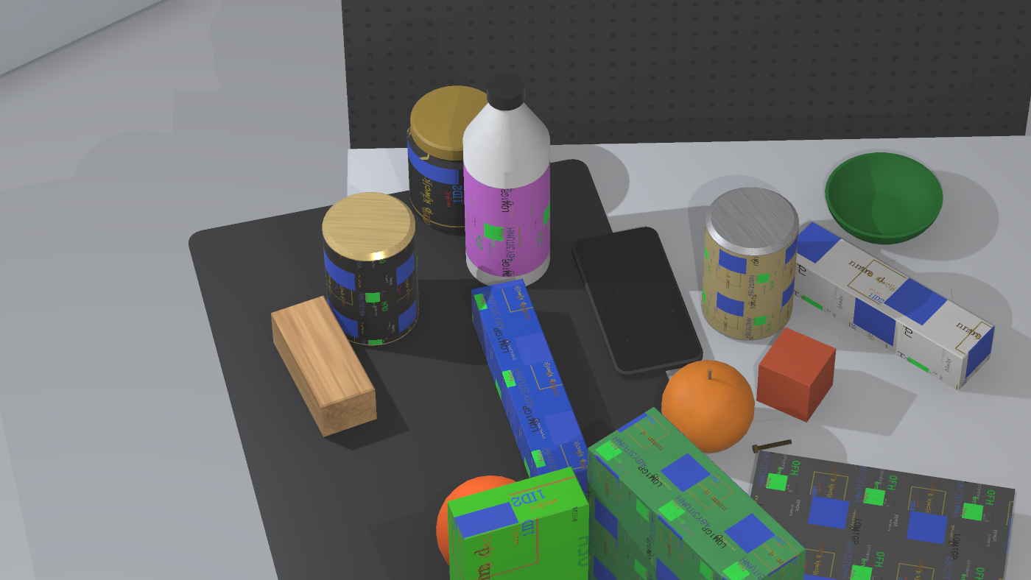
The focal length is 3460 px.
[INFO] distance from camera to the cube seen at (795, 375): 2.7 m
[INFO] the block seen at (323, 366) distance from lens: 2.7 m
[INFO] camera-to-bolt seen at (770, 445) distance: 2.7 m
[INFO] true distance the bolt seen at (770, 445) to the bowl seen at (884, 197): 0.3 m
